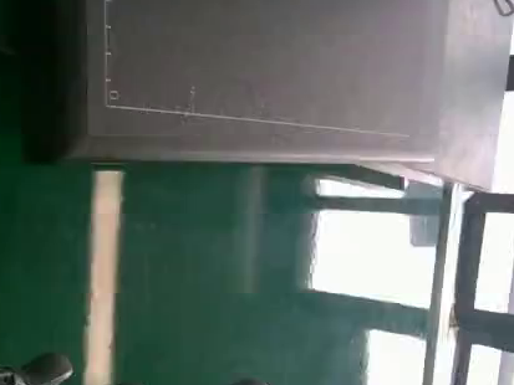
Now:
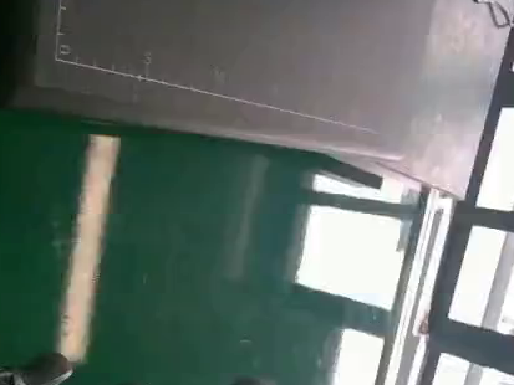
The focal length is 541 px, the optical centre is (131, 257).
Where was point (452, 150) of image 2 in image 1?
[475, 144]
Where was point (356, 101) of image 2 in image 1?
[386, 108]
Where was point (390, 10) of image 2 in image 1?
[407, 15]
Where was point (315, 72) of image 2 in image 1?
[345, 85]
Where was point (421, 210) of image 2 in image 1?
[446, 206]
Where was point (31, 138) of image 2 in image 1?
[72, 184]
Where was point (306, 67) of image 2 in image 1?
[337, 82]
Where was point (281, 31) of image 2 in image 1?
[311, 49]
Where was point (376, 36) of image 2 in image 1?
[397, 42]
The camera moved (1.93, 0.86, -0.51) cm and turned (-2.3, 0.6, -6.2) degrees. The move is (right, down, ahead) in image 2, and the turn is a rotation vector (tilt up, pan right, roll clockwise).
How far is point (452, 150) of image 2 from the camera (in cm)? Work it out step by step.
Same point in image 1: (475, 144)
Lens distortion: small
Without the rotation = (475, 144) rotated by (2.3, -0.6, 6.2) degrees = (481, 160)
Parallax in x = 481 - 452 = 29 px
Pixels from centre = 481 - 131 = 350 px
Depth = (focal length * move right - pixels from centre * move ahead) / parallax = (541 * 1.93 - 350 * (-0.51)) / 29 = (1044.13 - (-178.5)) / 29 = 1222.63 / 29 = 42.2 cm
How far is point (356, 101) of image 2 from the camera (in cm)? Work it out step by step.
Same point in image 1: (386, 108)
Lens distortion: small
Without the rotation = (386, 108) rotated by (2.3, -0.6, 6.2) degrees = (398, 114)
Parallax in x = 398 - 356 = 42 px
Pixels from centre = 398 - 131 = 267 px
Depth = (focal length * move right - pixels from centre * move ahead) / parallax = (541 * 1.93 - 267 * (-0.51)) / 42 = (1044.13 - (-136.17)) / 42 = 1180.3 / 42 = 28.1 cm
